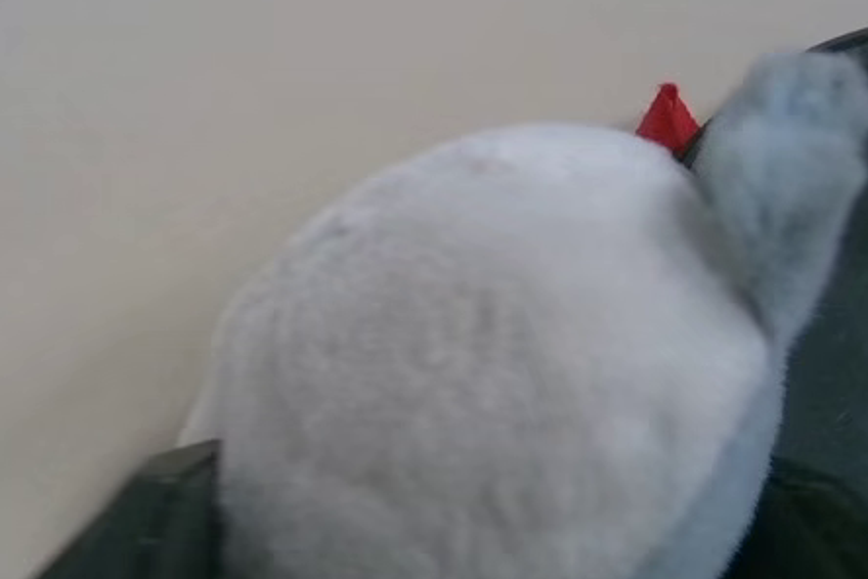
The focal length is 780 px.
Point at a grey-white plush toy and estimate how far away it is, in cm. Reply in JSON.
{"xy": [477, 439], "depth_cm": 7.1}
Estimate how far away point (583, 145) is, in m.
0.09
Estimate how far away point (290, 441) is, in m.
0.08
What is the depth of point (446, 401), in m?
0.07
